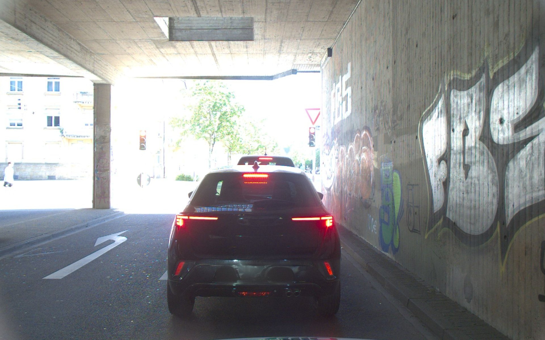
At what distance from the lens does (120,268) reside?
694 cm

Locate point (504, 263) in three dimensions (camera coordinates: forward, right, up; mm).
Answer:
(4146, 2058, -829)

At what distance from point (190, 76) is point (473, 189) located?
46.8ft

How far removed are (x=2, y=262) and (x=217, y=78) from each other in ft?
37.7

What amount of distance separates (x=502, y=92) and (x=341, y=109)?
8.07m

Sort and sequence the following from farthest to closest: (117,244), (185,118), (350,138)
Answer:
(185,118)
(350,138)
(117,244)

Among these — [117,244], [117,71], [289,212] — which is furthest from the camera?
[117,71]

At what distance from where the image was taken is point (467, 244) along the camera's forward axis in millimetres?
4861

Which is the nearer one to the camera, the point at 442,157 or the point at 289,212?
the point at 289,212

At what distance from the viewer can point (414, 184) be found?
259 inches

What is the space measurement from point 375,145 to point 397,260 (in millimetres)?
2329

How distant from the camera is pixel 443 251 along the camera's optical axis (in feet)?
18.0

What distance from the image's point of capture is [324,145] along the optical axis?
50.4ft

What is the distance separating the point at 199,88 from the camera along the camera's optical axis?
54392 mm

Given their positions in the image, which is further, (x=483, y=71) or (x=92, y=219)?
(x=92, y=219)

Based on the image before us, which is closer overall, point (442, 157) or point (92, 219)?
point (442, 157)

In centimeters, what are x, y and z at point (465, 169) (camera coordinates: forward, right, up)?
(496, 204, -2)

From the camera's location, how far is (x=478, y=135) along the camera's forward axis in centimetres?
465

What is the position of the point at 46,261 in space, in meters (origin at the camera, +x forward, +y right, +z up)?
(7.29, -3.67, -1.43)

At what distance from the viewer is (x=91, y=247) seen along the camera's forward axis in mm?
8688

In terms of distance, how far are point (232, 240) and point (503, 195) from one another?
2520mm

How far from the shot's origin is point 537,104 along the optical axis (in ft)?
12.0

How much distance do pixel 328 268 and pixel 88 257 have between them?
495 centimetres
